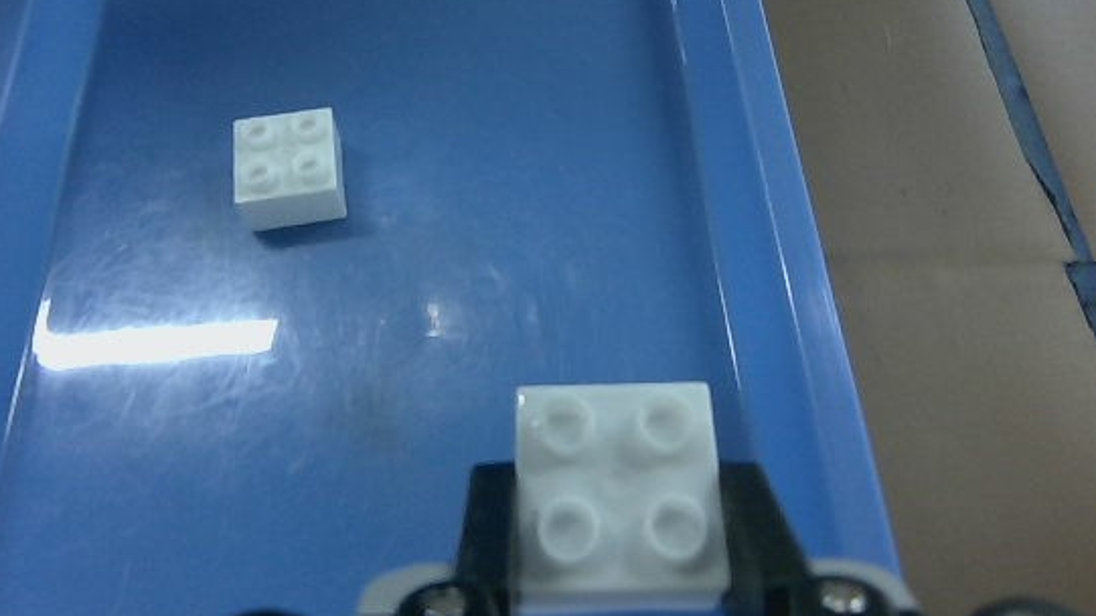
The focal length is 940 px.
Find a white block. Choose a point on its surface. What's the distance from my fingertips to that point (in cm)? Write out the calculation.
Where the fingertips would meet: pixel (616, 521), depth ≈ 16.0 cm
White block: pixel (288, 183), depth ≈ 29.9 cm
Ahead = object depth - fingertip depth = 29.9 - 16.0 = 13.9 cm
Right of the fingertips ≈ -9.4 cm
Down from the fingertips ≈ -5.7 cm
Straight-line distance = sqrt(ahead^2 + right^2 + down^2) = sqrt(13.9^2 + (-9.4)^2 + (-5.7)^2) = 17.7 cm
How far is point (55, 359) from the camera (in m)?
0.289
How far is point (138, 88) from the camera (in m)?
0.343
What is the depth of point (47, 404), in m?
0.281
